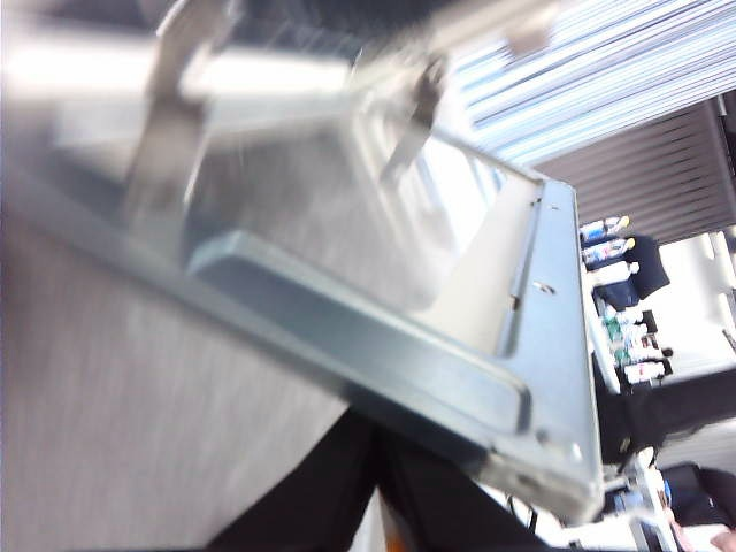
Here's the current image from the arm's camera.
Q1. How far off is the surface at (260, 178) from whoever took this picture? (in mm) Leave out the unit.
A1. 323

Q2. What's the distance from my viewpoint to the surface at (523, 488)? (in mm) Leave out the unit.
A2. 87

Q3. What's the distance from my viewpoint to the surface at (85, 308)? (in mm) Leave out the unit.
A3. 198

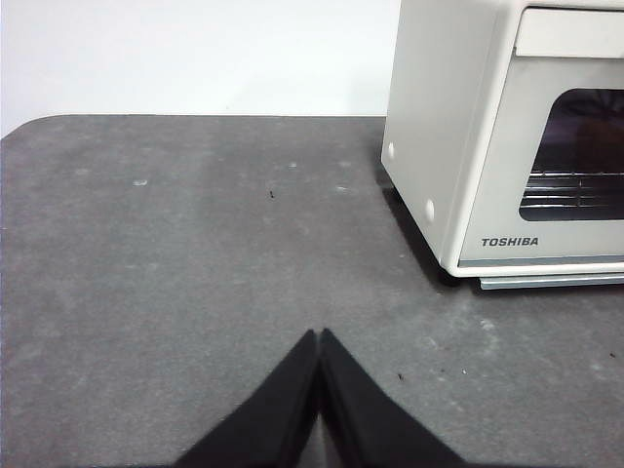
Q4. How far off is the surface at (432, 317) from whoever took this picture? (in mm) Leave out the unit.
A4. 324

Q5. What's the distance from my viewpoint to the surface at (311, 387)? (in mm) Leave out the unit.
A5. 100

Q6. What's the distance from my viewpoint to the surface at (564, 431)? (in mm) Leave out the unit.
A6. 247

